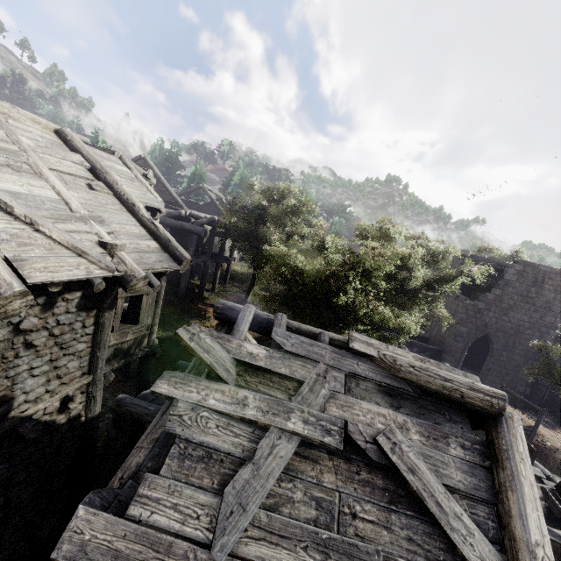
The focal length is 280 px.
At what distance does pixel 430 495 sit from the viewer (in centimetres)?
329

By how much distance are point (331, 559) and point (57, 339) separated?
20.0ft

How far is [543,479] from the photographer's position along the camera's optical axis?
26.6 ft

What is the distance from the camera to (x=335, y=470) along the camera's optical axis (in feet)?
11.2

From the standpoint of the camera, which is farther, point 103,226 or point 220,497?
point 103,226

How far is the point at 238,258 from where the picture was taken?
33.4 meters

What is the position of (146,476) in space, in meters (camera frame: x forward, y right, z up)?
(2.97, -1.42, -2.07)

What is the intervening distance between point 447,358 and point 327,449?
72.0 ft

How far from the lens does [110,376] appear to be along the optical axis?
7344 mm

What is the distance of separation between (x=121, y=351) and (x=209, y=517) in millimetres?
6311

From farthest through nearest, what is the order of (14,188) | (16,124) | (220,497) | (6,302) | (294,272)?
(294,272) > (16,124) > (14,188) > (6,302) > (220,497)

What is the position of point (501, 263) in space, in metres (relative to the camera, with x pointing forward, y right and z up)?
(24.92, 19.66, 1.52)

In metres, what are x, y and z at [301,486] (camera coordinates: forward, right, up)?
(3.21, 0.25, -2.36)

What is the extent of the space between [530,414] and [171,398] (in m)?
25.7

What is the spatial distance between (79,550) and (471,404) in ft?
16.4

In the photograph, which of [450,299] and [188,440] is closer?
[188,440]

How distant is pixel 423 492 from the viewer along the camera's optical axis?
330cm

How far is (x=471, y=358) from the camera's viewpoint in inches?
1033

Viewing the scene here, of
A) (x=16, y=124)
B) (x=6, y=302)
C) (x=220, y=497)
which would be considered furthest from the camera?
(x=16, y=124)

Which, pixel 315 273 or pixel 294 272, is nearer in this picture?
pixel 315 273

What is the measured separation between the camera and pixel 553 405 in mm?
23938

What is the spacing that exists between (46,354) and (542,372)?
2197cm

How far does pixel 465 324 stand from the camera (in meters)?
21.0
